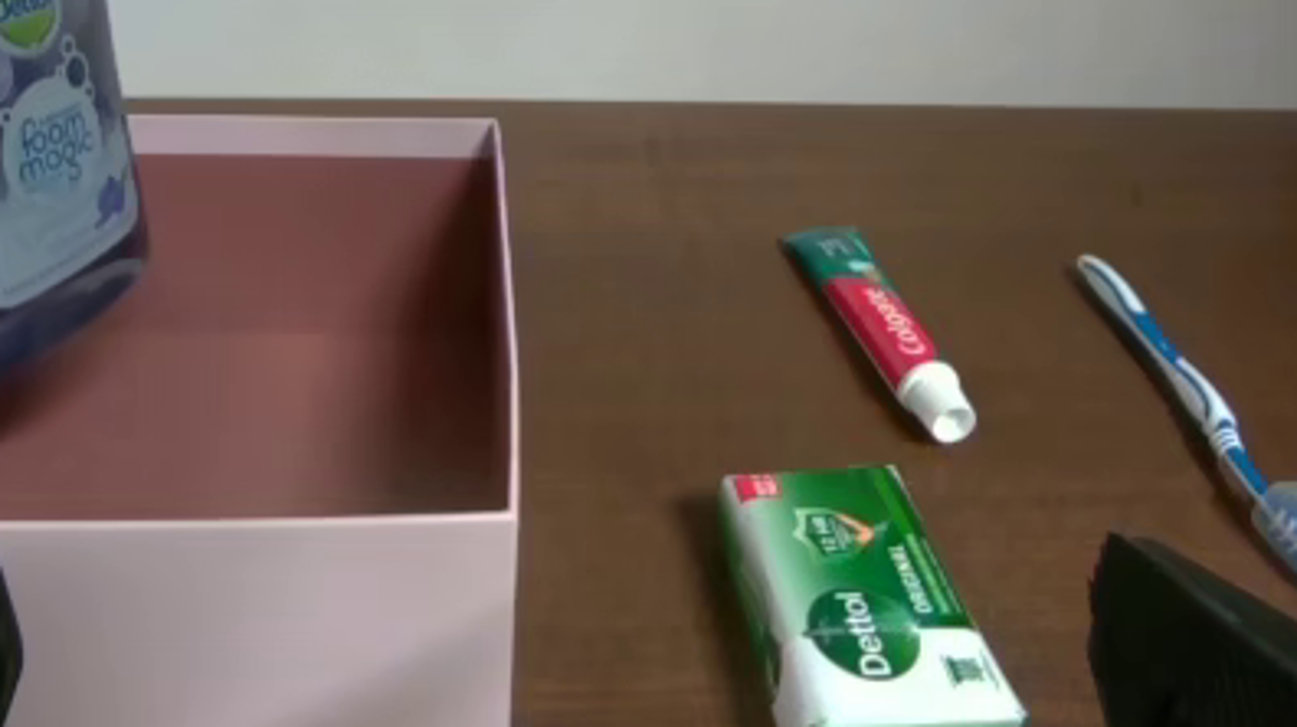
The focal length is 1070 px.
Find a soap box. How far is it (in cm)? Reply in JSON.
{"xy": [885, 682], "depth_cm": 25.5}
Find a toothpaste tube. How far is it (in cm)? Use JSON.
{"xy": [830, 250], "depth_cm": 46.4}
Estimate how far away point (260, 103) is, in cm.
62.2
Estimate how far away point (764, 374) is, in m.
0.407
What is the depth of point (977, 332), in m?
0.438
